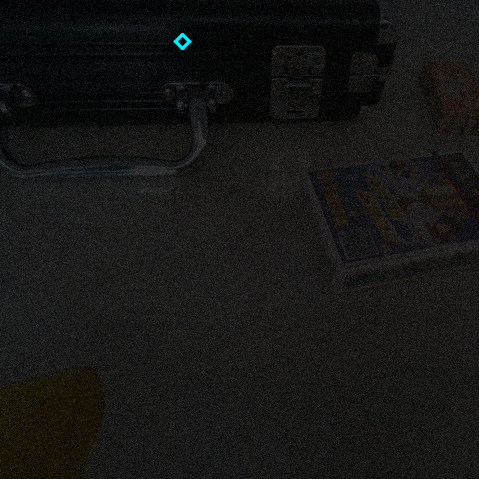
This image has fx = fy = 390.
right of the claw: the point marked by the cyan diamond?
No.
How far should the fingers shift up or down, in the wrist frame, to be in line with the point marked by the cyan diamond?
Up: 7.6 cm.
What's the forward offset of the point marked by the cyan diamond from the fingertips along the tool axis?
13.2 cm.
